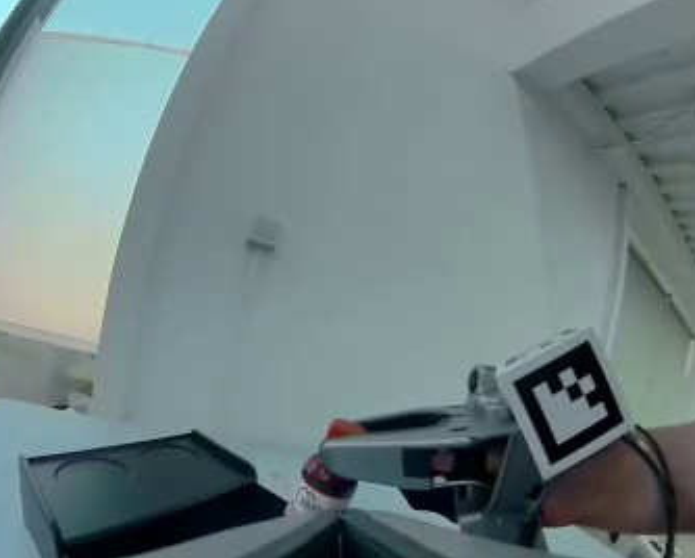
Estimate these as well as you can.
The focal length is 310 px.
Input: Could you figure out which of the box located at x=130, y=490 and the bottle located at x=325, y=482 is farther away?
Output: box
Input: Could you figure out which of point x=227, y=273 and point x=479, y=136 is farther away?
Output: point x=479, y=136
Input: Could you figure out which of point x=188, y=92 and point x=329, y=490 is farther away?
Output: point x=188, y=92
